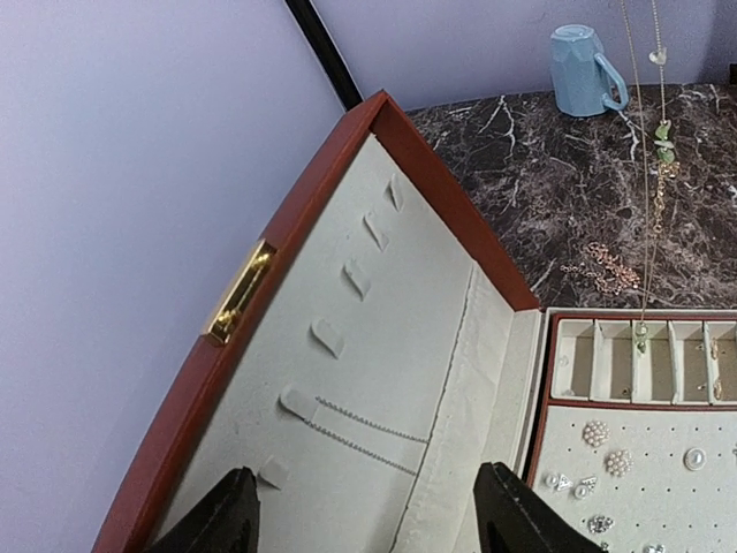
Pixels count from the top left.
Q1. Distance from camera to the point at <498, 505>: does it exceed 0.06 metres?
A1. Yes

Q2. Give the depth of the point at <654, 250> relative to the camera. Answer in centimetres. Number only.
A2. 28.1

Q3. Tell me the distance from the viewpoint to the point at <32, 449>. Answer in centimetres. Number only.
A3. 30.9

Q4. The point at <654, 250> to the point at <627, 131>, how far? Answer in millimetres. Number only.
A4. 200

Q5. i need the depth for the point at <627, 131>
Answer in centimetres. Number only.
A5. 38.6

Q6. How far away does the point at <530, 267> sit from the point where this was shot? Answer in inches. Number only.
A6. 13.3

